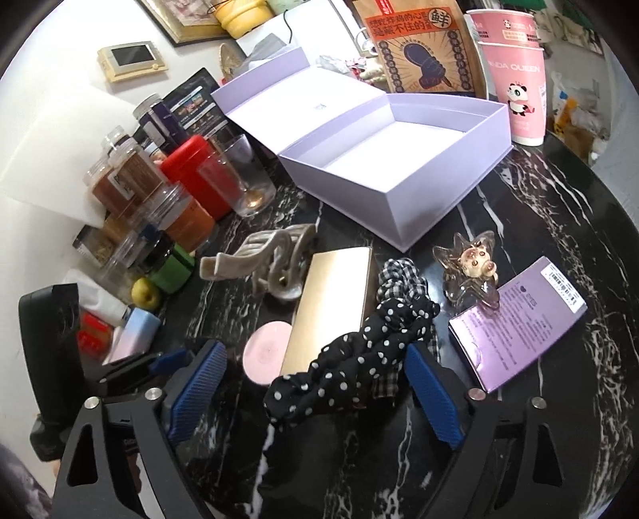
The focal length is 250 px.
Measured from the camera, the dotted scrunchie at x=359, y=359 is 10.3 cm away.
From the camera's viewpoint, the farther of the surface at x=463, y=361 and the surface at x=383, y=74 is the surface at x=383, y=74.
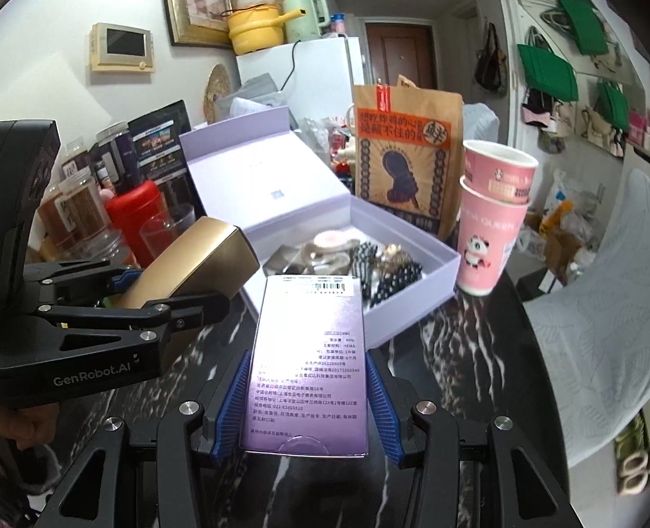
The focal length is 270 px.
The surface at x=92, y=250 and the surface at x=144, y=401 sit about 23.7 cm from each other.
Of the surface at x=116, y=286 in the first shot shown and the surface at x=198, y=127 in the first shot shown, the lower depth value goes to the surface at x=116, y=286 in the first shot shown.
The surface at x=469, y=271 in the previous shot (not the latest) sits 11.5 cm from the camera.
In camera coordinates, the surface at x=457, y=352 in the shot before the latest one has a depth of 12.5 cm.
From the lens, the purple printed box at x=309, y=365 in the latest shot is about 10.8 cm away.
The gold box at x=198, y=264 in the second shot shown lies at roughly 13.7 cm from the camera.
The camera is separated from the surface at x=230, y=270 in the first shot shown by 16.3 cm.
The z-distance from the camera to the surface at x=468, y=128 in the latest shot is 52.0 cm.
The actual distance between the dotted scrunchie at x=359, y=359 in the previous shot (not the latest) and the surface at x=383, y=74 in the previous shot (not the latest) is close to 57.7 cm.
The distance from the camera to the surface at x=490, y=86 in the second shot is 146.0 cm.
